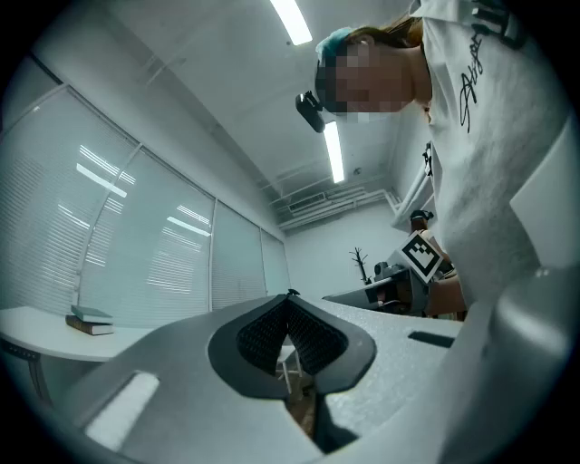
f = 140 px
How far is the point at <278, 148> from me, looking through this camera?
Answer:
about 226.7 centimeters
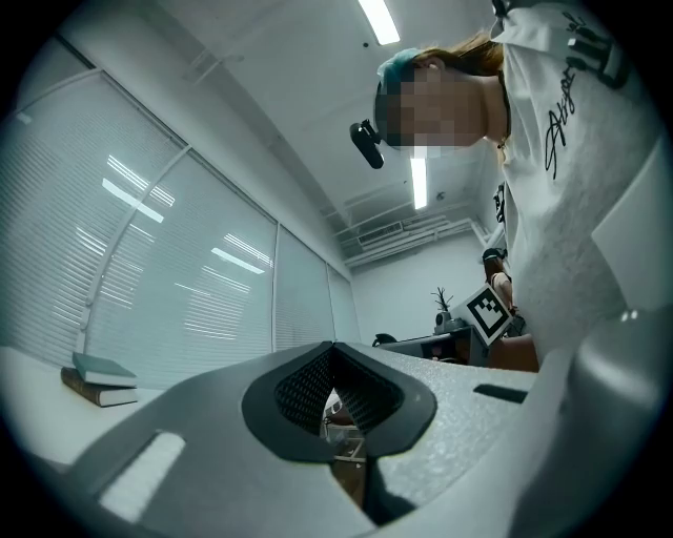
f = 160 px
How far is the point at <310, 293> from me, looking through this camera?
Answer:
about 178.8 centimeters
